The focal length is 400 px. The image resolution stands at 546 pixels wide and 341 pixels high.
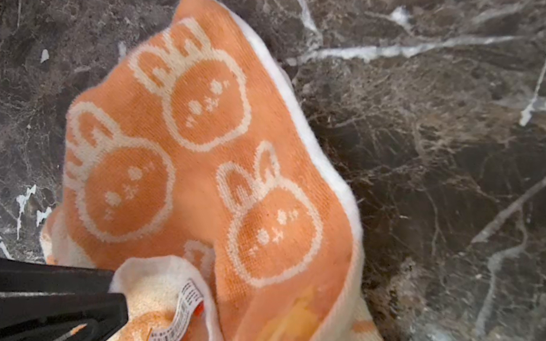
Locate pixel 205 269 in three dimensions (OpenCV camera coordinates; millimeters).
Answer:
(-33, 47, 199)

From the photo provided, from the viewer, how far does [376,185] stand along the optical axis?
17.7cm

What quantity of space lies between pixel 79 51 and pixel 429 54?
23.8cm

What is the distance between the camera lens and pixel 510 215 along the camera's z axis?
5.83 inches

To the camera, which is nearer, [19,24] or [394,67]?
[394,67]

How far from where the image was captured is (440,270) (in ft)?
0.527

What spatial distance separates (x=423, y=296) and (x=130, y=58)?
6.67 inches

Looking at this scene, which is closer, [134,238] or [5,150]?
[134,238]

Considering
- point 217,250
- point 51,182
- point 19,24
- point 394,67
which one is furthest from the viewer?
point 19,24

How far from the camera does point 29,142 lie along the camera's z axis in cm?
32.1

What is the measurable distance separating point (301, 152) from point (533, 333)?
11.4 centimetres

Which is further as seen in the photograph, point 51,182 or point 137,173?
point 51,182

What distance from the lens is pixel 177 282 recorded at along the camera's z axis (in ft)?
0.638

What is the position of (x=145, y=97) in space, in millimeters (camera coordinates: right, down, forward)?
(-60, -33, 200)

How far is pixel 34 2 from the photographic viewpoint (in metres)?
0.323

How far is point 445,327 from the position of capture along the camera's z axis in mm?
159

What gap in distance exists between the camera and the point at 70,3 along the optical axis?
29.9 centimetres

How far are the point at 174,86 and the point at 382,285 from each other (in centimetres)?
13.4

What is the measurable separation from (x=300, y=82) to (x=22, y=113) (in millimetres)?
242

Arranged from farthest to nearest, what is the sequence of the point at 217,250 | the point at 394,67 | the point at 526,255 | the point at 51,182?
the point at 51,182, the point at 217,250, the point at 394,67, the point at 526,255

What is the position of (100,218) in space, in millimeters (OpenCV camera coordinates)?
(-83, 22, 202)

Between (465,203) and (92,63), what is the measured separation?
0.823ft

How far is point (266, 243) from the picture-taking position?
17.9 cm
